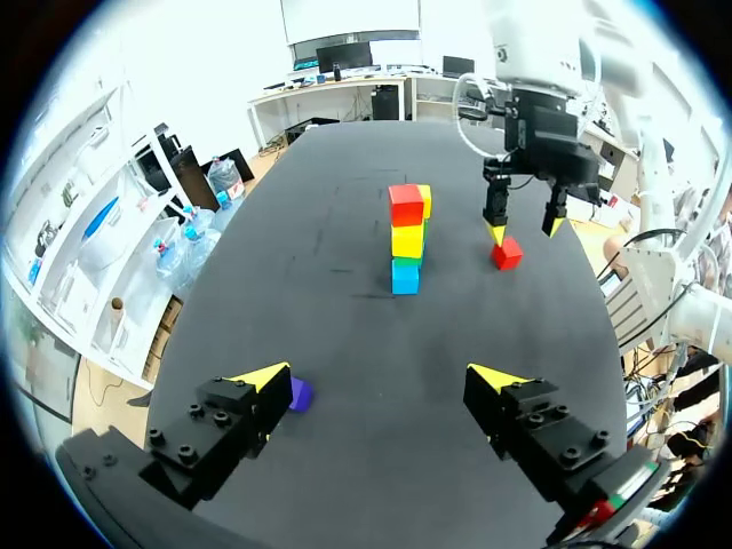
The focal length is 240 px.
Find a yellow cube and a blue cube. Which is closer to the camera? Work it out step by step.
Yellow cube: at (407, 239), depth ≈ 23.0 cm
Blue cube: at (405, 275), depth ≈ 27.2 cm
Depths: 23.0 < 27.2
Closer: yellow cube
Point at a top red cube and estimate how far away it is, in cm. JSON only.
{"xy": [405, 197], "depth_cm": 21.4}
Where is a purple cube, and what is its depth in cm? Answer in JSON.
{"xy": [301, 389], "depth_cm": 20.4}
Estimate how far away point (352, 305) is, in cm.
28.8
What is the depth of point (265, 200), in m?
0.440
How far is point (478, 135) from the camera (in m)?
0.594
